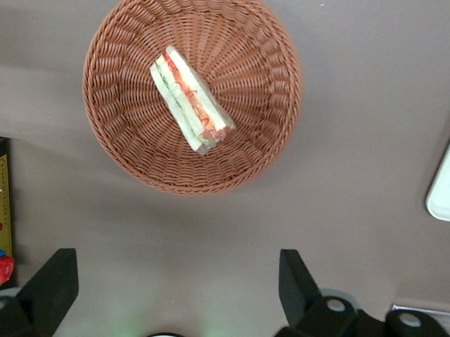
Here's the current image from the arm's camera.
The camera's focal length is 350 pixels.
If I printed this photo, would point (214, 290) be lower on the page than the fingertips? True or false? True.
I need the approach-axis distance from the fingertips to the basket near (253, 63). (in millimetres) 345 mm forward.
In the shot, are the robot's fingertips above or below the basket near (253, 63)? Below.
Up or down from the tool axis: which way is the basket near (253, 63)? Up.
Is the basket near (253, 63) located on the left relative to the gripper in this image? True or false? false
